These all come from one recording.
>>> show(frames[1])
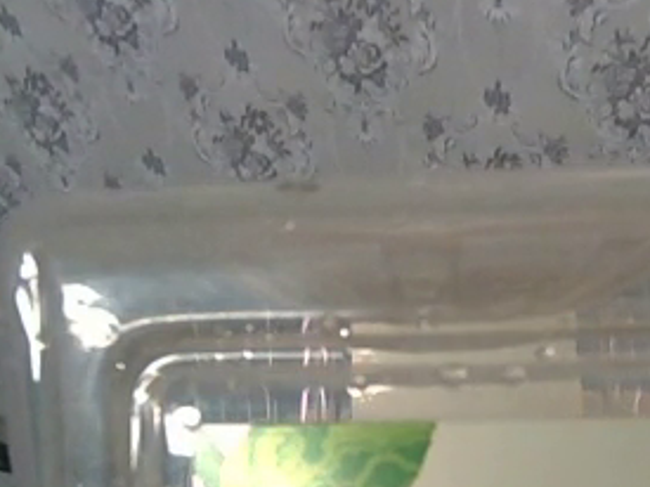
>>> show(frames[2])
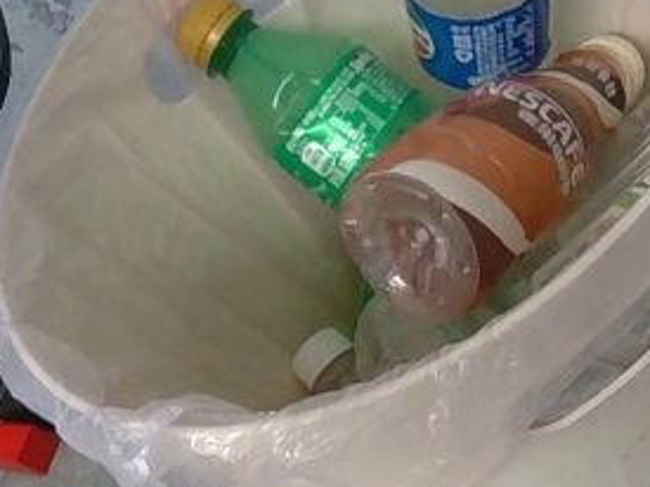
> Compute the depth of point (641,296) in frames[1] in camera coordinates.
Around 63 millimetres
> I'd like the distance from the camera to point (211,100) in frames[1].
Around 440 millimetres
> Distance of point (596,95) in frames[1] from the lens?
Around 357 millimetres
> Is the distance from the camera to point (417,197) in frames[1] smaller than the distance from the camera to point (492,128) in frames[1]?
Yep
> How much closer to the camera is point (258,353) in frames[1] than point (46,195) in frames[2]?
285 millimetres
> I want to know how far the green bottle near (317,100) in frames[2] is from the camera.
Around 373 millimetres
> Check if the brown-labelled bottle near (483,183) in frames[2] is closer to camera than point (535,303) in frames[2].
Nope
